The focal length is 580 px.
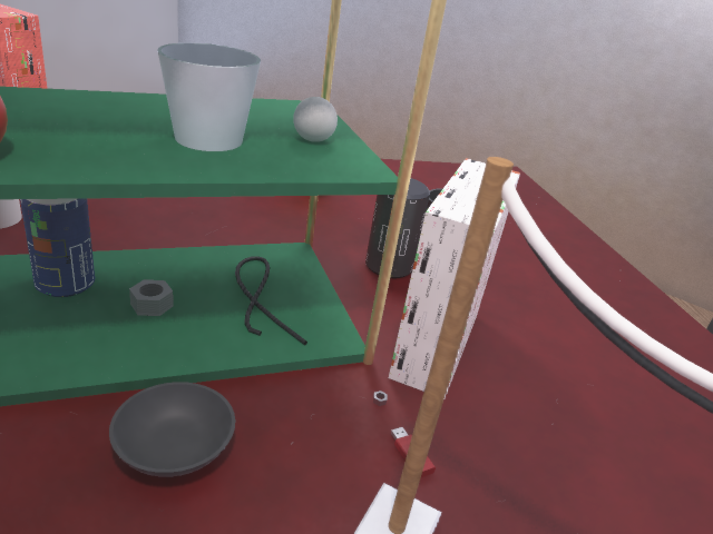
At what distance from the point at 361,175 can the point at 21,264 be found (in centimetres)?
42.0

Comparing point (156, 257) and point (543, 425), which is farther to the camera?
point (156, 257)

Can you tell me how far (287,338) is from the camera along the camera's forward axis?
0.618m

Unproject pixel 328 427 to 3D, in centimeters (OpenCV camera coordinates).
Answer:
(-2.6, 14.7, 53.4)

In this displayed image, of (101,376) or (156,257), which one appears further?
(156,257)

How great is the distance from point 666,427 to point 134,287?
22.63 inches

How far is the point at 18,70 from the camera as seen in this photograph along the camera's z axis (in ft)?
2.660

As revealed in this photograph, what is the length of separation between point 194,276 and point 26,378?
0.221 meters

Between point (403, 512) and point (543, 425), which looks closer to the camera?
point (403, 512)

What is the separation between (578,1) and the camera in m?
2.476

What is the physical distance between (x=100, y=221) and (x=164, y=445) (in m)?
0.418

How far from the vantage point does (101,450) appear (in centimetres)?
47.8

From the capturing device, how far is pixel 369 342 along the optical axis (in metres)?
0.603

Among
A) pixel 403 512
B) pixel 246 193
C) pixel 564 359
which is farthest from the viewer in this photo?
pixel 564 359

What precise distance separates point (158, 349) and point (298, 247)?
26.6 cm

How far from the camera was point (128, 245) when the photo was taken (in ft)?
2.472

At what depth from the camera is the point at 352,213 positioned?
932 mm

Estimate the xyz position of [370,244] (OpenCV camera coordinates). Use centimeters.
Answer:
(1.8, -3.0, 77.1)

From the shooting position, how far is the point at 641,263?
8.836ft

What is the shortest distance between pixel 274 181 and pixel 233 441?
0.741 feet

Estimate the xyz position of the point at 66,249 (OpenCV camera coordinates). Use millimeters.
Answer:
(-295, -18, 592)

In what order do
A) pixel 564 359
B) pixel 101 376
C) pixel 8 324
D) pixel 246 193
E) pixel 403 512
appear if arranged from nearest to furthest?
pixel 403 512, pixel 246 193, pixel 101 376, pixel 8 324, pixel 564 359

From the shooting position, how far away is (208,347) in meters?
0.588
